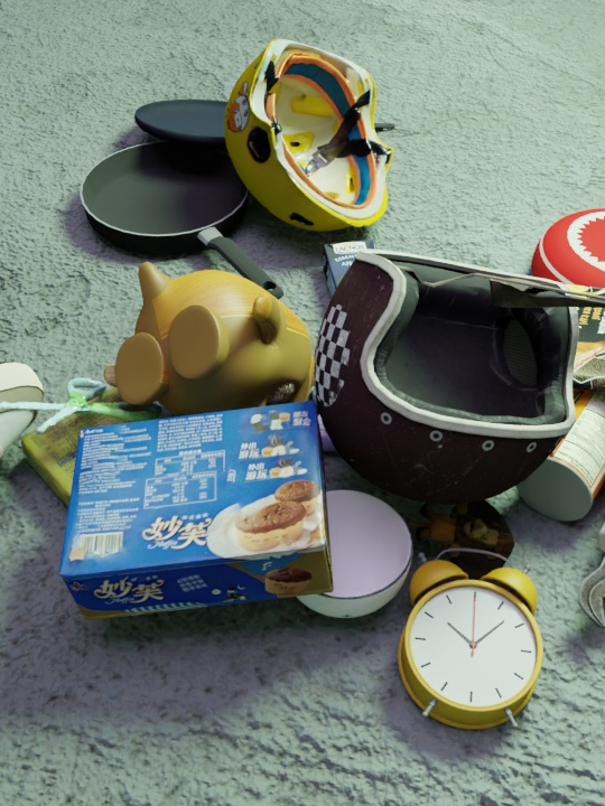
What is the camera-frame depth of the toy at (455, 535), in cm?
89.8
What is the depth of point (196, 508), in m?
0.81
